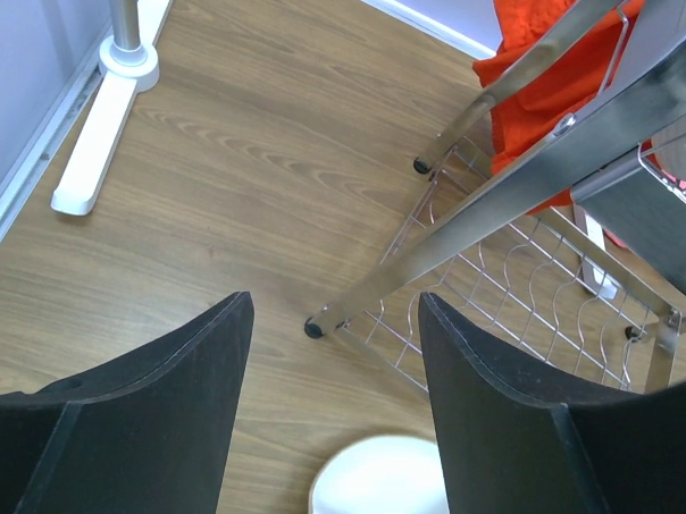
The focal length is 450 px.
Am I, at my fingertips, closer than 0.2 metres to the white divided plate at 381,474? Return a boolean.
false
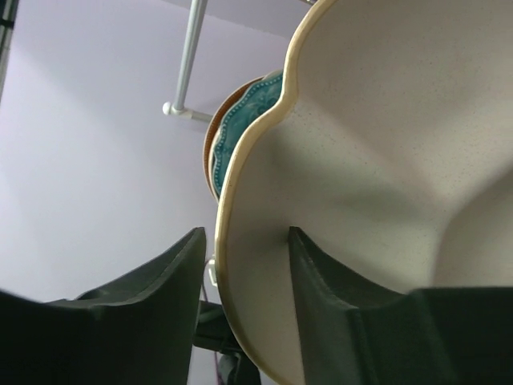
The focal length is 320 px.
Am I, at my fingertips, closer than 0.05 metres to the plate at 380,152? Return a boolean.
false
